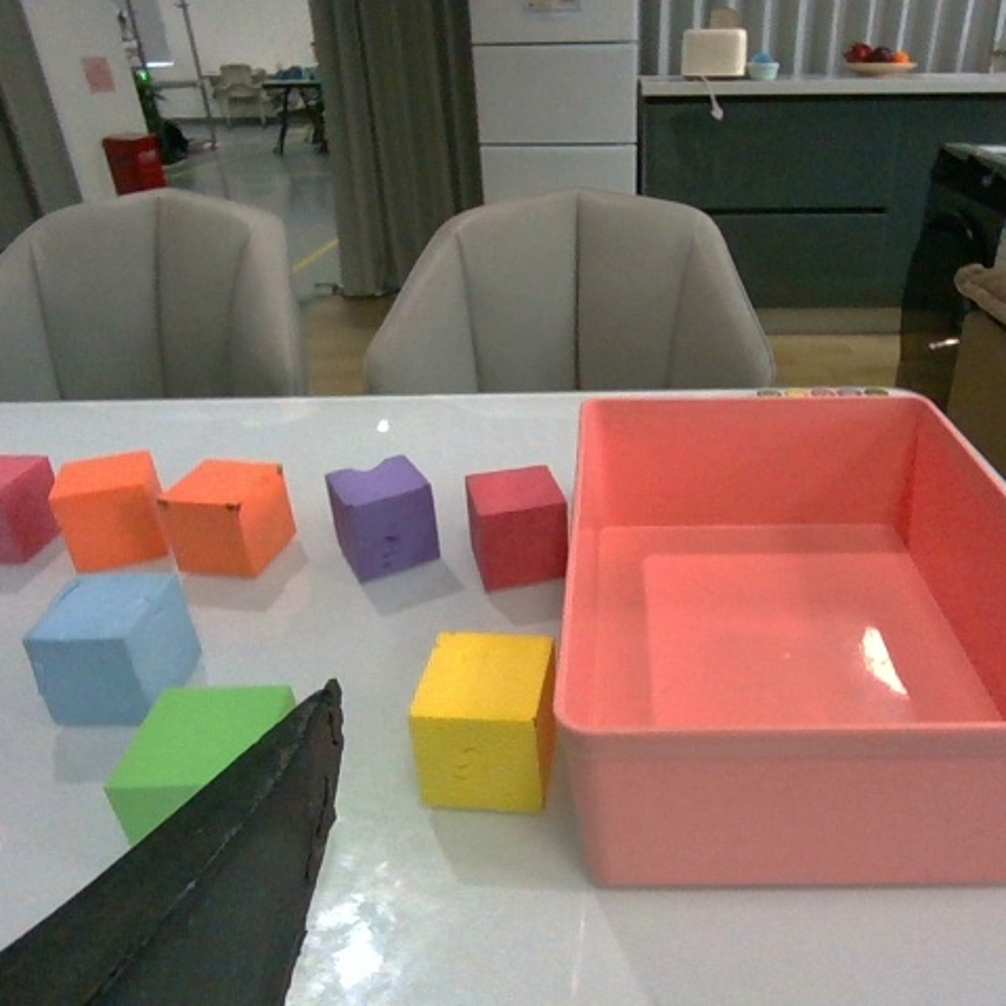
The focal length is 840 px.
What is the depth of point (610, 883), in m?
0.372
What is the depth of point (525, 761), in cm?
39.0
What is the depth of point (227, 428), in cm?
82.3
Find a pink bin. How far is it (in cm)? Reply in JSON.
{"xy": [820, 613], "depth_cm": 54.5}
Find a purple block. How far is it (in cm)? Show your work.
Position in the image: (382, 504)
Opposite edges: (373, 470), (399, 572)
Size in pixels = sqrt((399 - 373)**2 + (572 - 470)**2) = 105 px
Real size ~ 7.4 cm
Depth = focal length * real size / size in pixels = 840 * 7.4 / 105 = 59.2 cm
